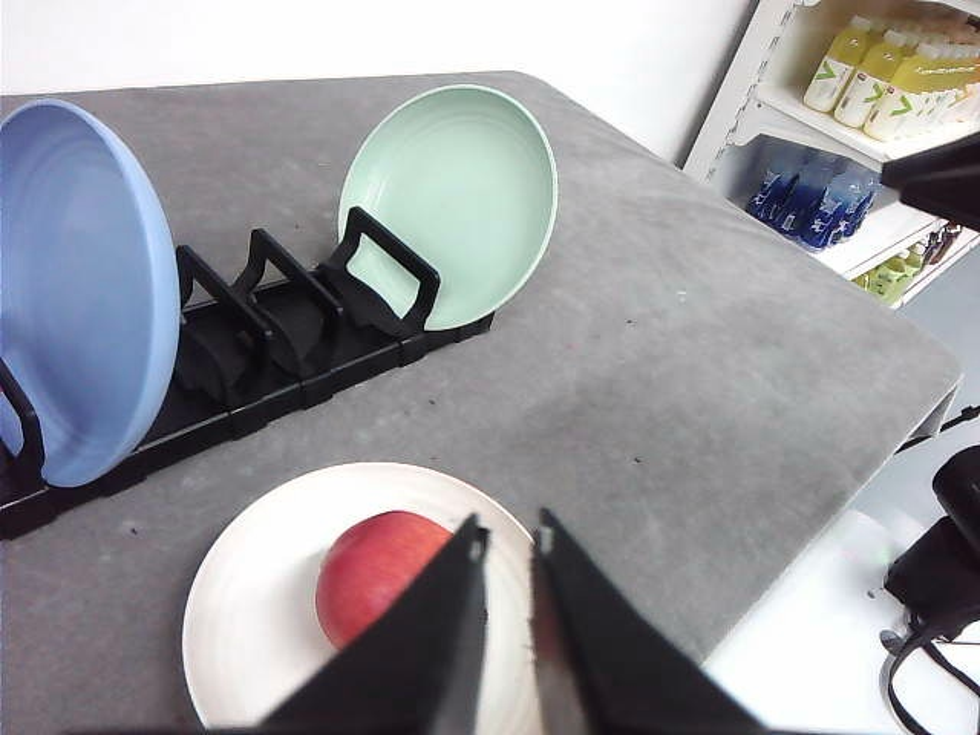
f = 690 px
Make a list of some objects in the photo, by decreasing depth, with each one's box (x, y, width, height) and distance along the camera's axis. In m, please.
1. white shelf: [732, 84, 248, 86], 1.643 m
2. yellow drink bottle: [804, 15, 67, 97], 1.580 m
3. yellow drink bottle: [833, 31, 72, 96], 1.505 m
4. yellow drink bottle: [864, 44, 75, 97], 1.477 m
5. light green plate: [338, 86, 219, 245], 0.588 m
6. black dish rack: [0, 207, 493, 332], 0.504 m
7. blue plate: [0, 100, 181, 387], 0.386 m
8. white plate: [182, 462, 362, 273], 0.362 m
9. red apple: [315, 511, 137, 137], 0.343 m

